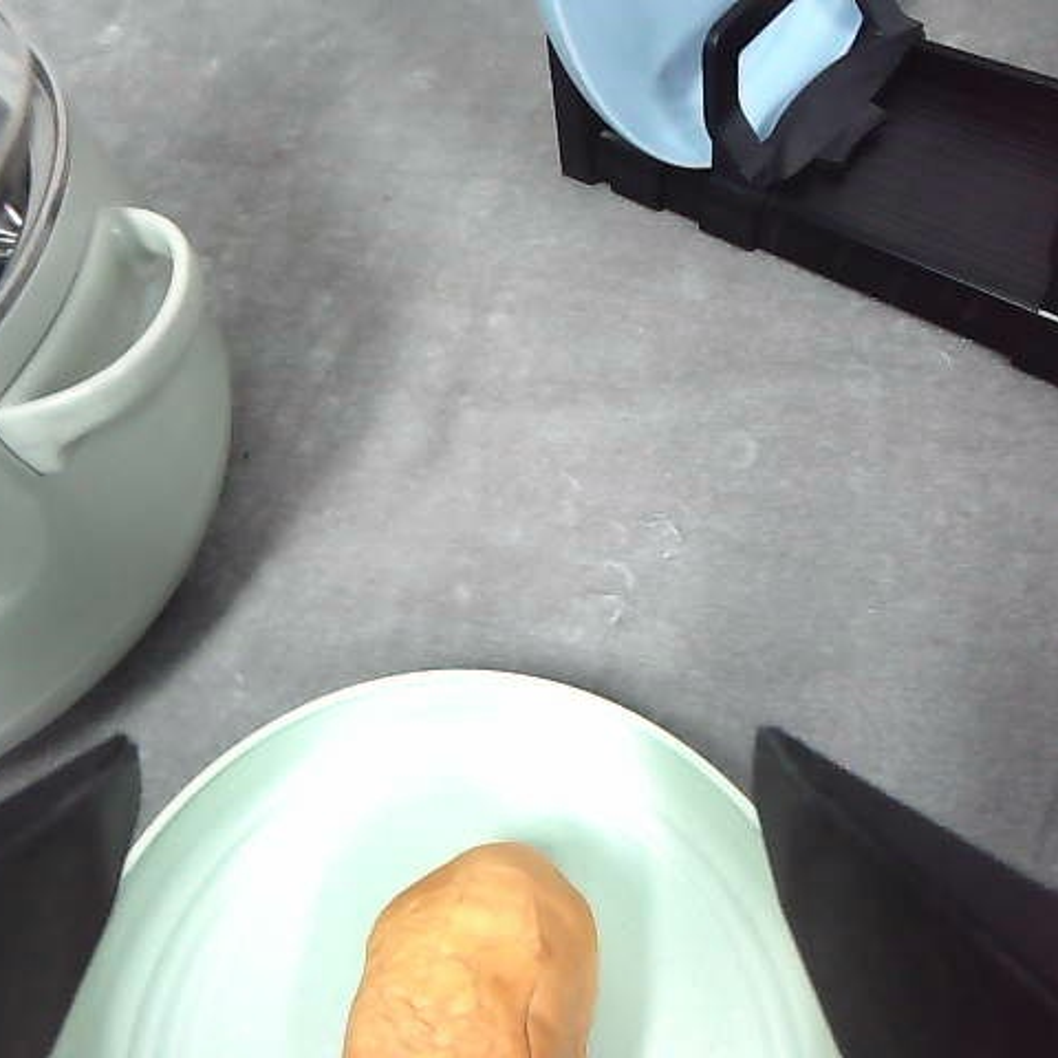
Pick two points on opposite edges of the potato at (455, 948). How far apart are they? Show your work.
Actual size: about 5.4 cm
Edge pixels: (366, 948), (598, 948)
Size in the image = 598 - 366 = 232 px
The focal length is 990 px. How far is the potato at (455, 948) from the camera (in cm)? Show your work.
Depth = focal length * actual size / size in the image = 990 * 5.4 / 232 = 23.0 cm
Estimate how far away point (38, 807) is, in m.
0.103
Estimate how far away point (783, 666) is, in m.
0.295
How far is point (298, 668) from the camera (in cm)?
32.5
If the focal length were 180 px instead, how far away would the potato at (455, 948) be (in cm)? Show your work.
Depth = focal length * actual size / size in the image = 180 * 5.4 / 232 = 4.2 cm
